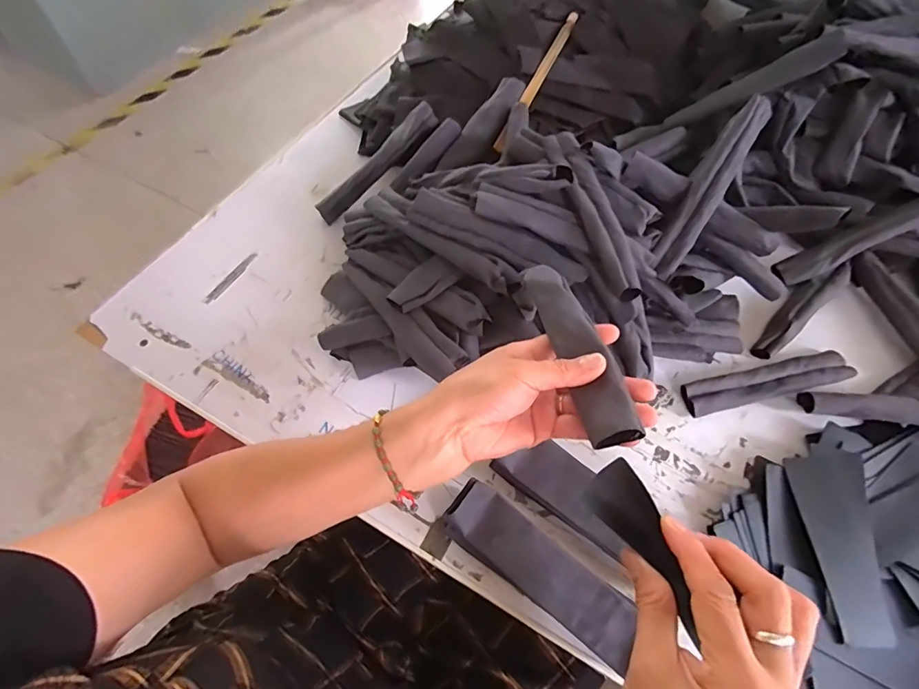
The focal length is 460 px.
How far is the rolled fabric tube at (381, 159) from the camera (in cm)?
55.0
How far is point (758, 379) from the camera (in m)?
0.465
